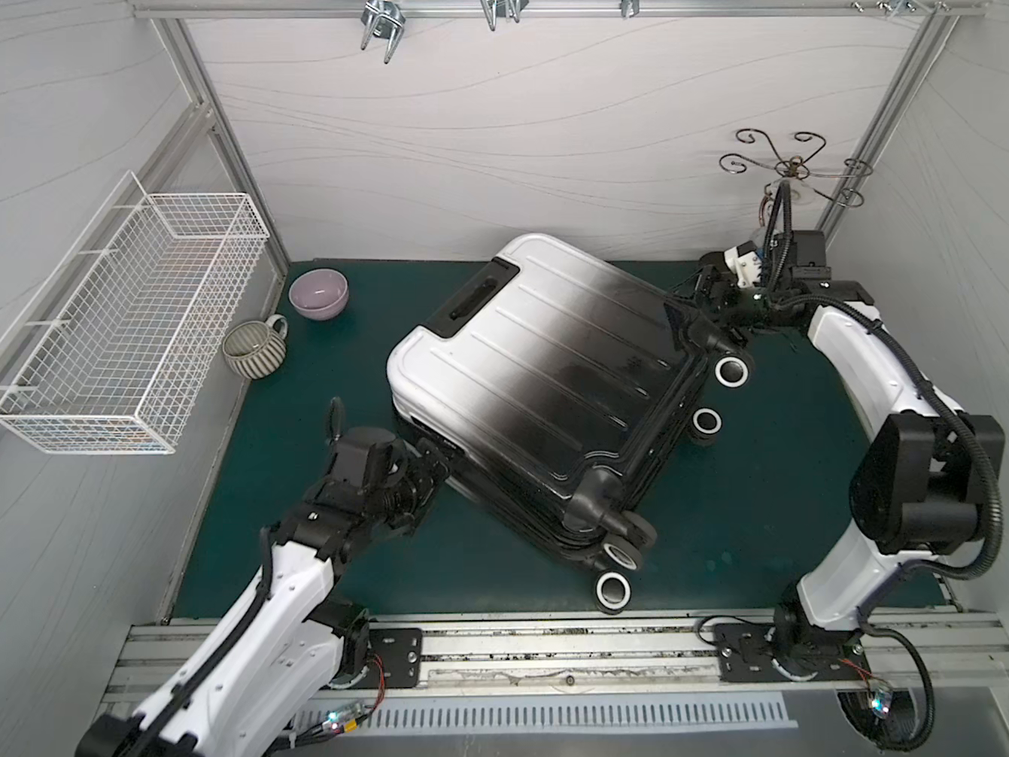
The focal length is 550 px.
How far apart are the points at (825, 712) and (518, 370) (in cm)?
59.7
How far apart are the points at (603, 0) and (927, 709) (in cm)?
105.3
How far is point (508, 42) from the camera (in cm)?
90.3
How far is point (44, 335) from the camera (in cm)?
60.7
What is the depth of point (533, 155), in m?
1.091
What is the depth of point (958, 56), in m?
0.865
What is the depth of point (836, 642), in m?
0.660
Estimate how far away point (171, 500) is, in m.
0.867
